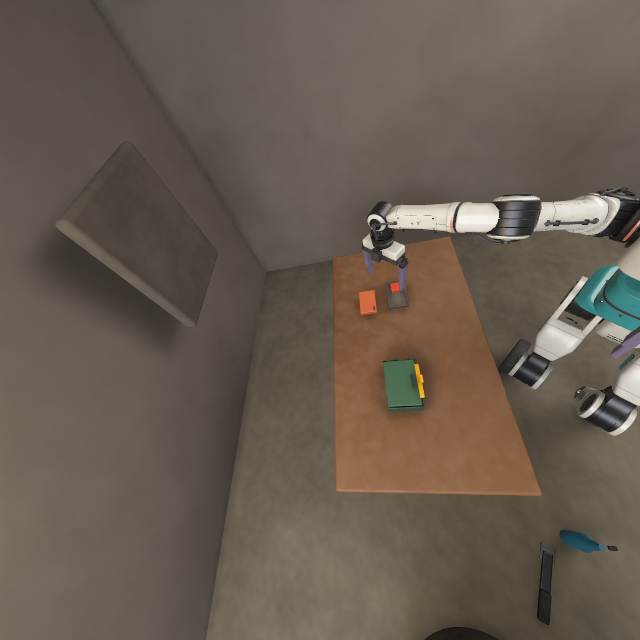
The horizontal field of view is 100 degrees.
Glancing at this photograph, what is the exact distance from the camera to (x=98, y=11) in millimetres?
1122

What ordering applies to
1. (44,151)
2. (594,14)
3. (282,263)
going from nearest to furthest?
(44,151), (594,14), (282,263)

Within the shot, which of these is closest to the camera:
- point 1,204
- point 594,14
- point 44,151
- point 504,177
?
point 1,204

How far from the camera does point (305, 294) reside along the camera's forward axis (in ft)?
7.246

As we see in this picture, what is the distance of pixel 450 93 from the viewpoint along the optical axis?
1.349 meters

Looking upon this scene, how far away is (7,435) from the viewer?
70.1 centimetres

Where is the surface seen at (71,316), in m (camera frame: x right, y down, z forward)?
(-0.817, -0.012, 0.880)

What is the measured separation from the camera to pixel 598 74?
1280mm

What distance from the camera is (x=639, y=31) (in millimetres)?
1159

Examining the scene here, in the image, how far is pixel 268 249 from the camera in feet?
7.371

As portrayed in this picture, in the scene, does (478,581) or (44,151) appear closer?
(44,151)

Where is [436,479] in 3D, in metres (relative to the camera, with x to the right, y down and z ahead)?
(0.302, 0.413, 0.693)

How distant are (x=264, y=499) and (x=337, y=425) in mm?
1016

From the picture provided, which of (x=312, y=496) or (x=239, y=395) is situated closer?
(x=312, y=496)

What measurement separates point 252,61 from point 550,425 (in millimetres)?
2277

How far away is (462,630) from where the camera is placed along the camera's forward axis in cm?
104.4

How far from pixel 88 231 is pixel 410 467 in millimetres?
1099

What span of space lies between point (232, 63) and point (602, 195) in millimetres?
1552

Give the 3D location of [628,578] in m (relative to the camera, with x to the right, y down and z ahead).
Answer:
(1.183, 0.991, 1.027)

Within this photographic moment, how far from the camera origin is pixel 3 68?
790 millimetres

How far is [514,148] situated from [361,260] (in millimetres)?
1271

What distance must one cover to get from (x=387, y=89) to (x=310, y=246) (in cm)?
111.0
